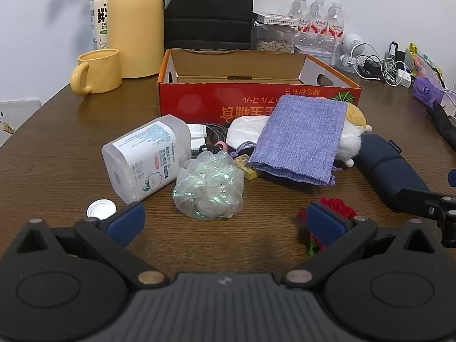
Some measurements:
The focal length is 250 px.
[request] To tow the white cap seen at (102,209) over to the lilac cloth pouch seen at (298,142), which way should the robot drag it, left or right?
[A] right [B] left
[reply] A
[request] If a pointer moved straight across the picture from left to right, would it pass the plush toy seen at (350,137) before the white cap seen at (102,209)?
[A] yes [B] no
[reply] B
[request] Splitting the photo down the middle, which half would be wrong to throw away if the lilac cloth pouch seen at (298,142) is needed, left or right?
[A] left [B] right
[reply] B
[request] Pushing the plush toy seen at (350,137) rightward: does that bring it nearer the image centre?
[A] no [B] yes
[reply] A
